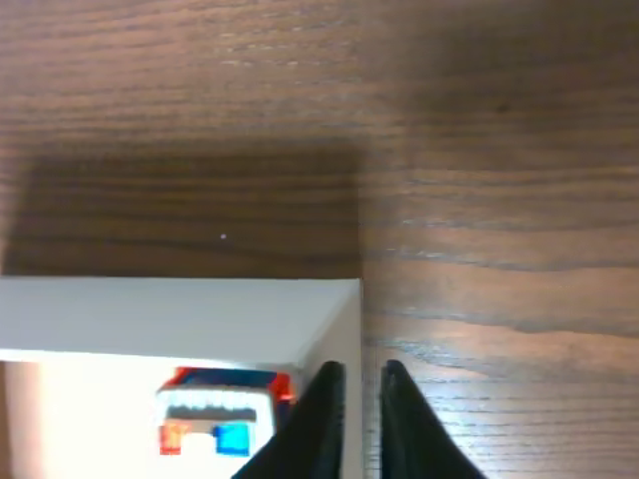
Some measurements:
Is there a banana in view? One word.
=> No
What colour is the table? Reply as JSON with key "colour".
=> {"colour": "brown"}
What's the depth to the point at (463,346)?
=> Roughly 181 mm.
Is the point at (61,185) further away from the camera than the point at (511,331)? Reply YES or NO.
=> YES
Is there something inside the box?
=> Yes, there is a small colourful object inside the box.
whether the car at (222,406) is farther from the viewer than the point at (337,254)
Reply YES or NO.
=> NO
